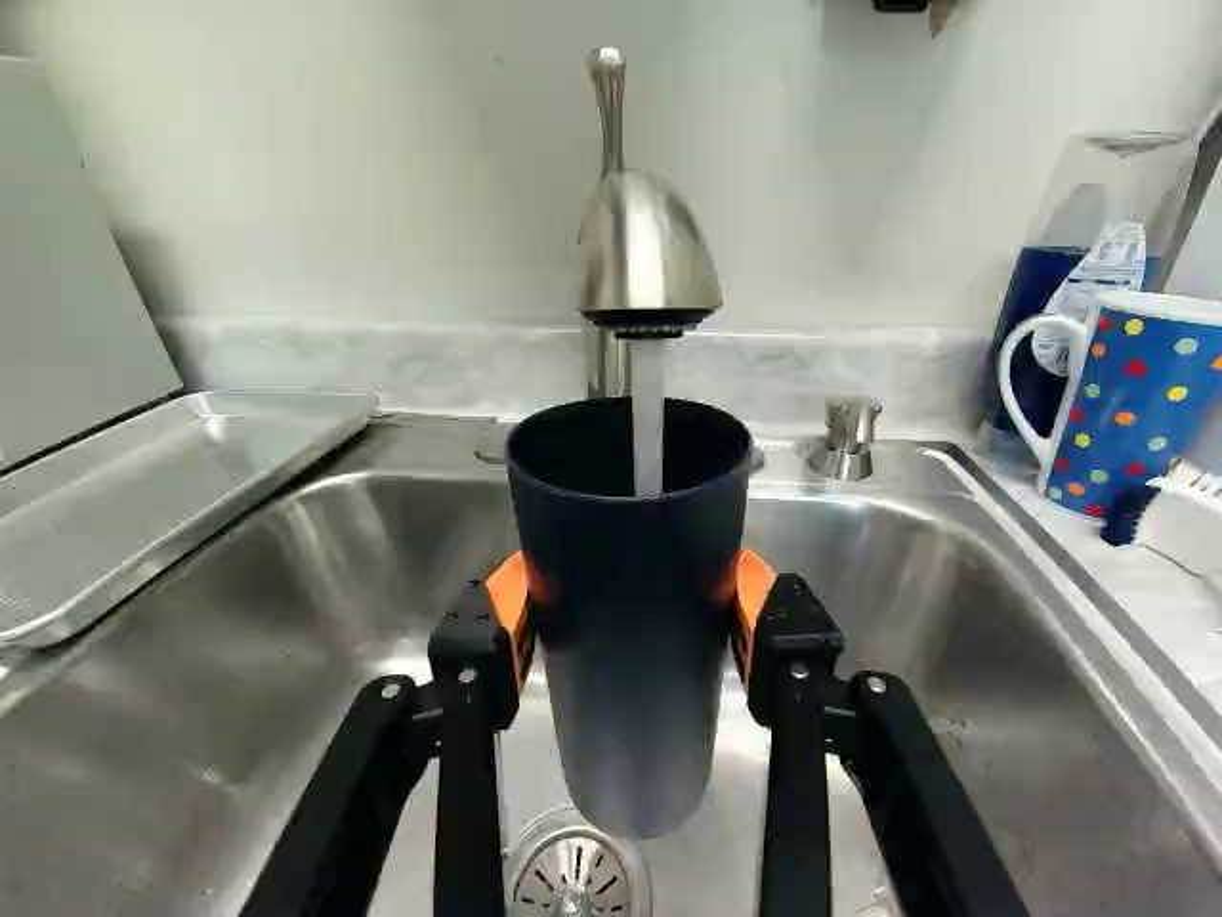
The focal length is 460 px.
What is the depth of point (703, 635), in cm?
14.2
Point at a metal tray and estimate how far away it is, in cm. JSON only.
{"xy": [189, 486], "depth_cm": 39.1}
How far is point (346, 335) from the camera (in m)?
0.480
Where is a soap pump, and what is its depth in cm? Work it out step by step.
Location: (842, 438)
Endpoints: (837, 478), (849, 397)
Span in pixels = √((849 − 837)² + (478 − 397)²) = 82 px
True span ≈ 6.7 cm
Distance = focal length × true span / span in pixels = 460 × 6.7 / 82 = 37.6 cm
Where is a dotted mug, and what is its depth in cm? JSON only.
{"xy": [1138, 394], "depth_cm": 27.8}
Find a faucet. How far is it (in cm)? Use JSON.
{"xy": [646, 251], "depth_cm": 15.0}
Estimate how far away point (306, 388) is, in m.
0.512
